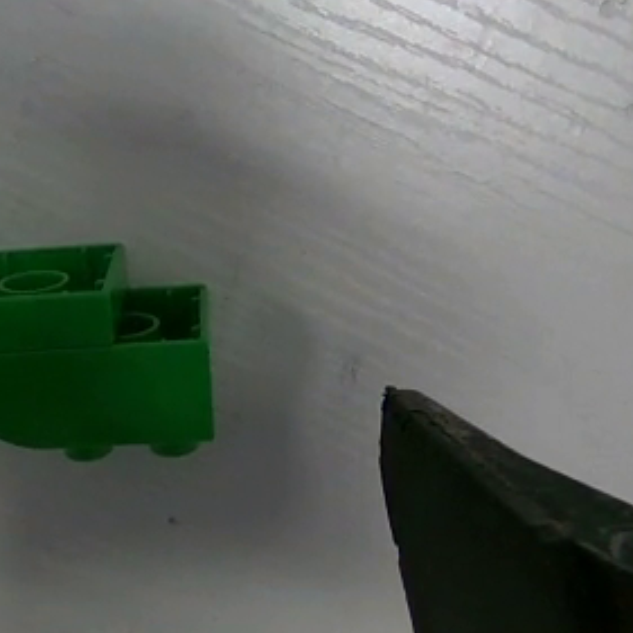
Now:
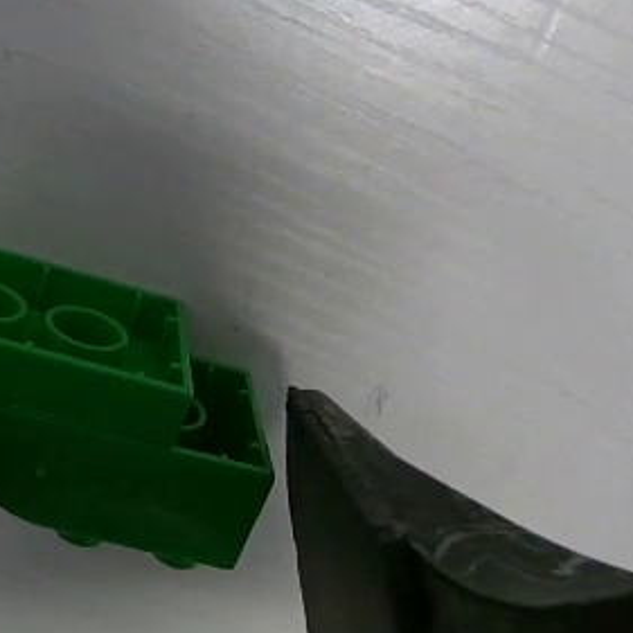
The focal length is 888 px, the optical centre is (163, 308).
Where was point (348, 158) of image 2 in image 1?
[319, 151]
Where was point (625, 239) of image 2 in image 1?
[566, 228]
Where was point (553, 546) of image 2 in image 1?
on the gripper
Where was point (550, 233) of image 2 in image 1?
[499, 220]
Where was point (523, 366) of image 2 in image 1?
[482, 342]
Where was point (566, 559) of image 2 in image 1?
on the gripper
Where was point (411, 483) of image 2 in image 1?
on the gripper
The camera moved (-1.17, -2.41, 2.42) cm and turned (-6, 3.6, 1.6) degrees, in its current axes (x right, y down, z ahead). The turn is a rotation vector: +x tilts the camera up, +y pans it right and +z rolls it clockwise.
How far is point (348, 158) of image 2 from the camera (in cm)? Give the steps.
Same point in image 1: (319, 151)
Lens distortion: small
Corrected for the turn = (319, 151) rotated by (6, -3.6, -1.6) degrees = (259, 51)
Shift in y = 51 − 158 = -107 px
Pixels from centre = 51 − 308 = -257 px
Depth = (focal length × move down − pixels from centre × move ahead) ÷ shift = (888 × (-2.41) − (-257) × 2.42) ÷ (-107) = (-2140.08 − (-621.94)) ÷ (-107) = -1518.14 ÷ (-107) = 14.2 cm
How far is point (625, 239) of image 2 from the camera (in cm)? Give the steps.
Same point in image 1: (566, 228)
Lens distortion: small
Corrected for the turn = (566, 228) rotated by (6, -3.6, -1.6) degrees = (502, 126)
Shift in x = 502 − 625 = -123 px
Pixels from centre = 502 − 163 = 339 px
Depth = (focal length × move right − pixels from centre × move ahead) ÷ shift = (888 × (-1.17) − 339 × 2.42) ÷ (-123) = (-1038.96 − 820.38) ÷ (-123) = -1859.34 ÷ (-123) = 15.1 cm
